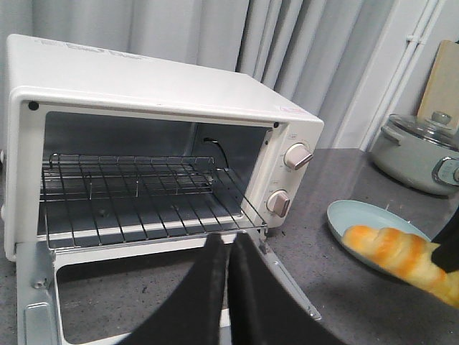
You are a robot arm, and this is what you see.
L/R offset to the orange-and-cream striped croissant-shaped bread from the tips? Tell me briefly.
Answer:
0.18 metres right, roughly.
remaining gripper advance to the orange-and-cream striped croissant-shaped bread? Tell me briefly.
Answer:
About 0.21 metres.
